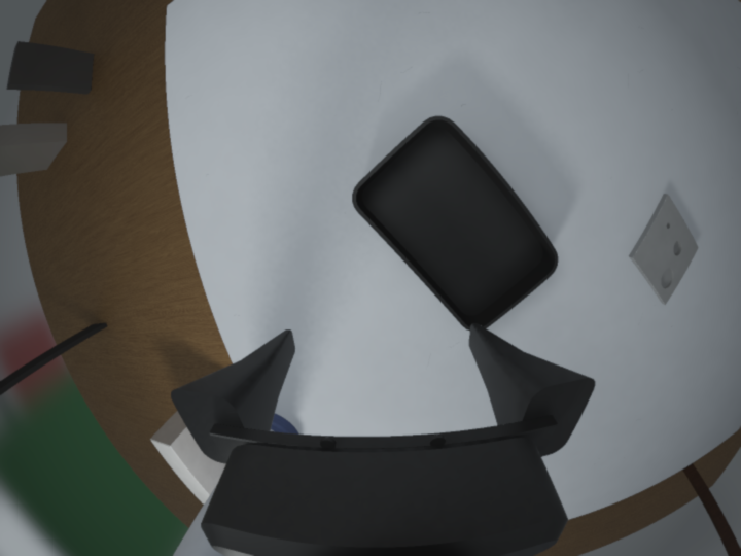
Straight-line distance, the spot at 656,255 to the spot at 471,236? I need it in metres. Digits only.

0.235

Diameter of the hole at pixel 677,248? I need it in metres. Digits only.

0.019

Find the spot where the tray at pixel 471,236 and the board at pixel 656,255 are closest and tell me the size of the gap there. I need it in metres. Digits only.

0.115

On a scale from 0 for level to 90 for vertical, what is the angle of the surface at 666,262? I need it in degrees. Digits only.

0

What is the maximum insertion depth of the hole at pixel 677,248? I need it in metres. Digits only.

0.007

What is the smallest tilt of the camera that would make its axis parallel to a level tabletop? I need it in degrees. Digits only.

70

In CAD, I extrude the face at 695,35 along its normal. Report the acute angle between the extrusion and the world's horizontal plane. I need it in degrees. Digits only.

90

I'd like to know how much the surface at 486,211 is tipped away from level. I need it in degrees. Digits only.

0

